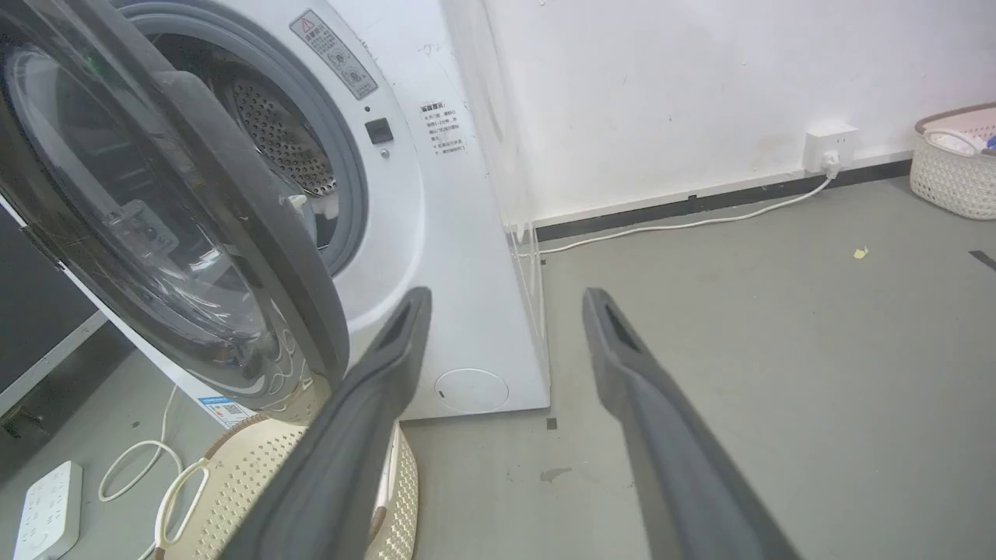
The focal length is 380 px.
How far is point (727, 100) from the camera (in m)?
0.80
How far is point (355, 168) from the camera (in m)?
0.40
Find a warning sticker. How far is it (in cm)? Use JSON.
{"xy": [440, 119], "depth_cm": 34.5}
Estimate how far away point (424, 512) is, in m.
0.54
